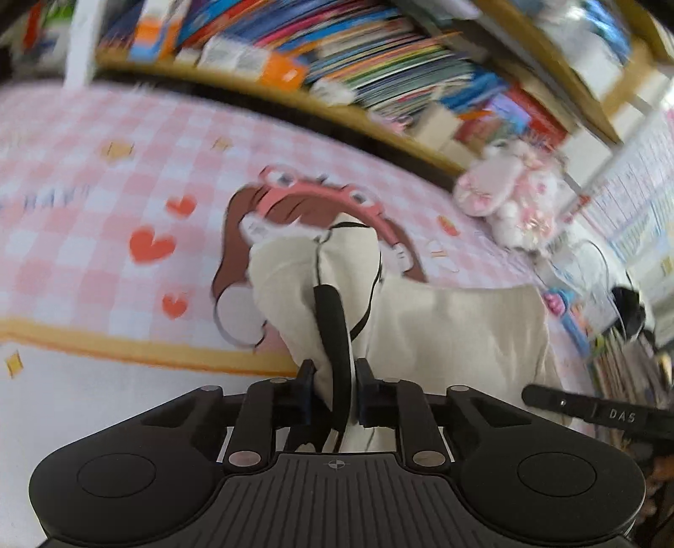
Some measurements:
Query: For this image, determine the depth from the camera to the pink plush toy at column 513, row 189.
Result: About 41.8 cm.
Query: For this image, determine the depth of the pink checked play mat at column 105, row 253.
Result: About 16.2 cm.
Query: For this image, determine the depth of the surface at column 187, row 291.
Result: About 18.0 cm.
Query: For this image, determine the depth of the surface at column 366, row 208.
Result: About 32.9 cm.
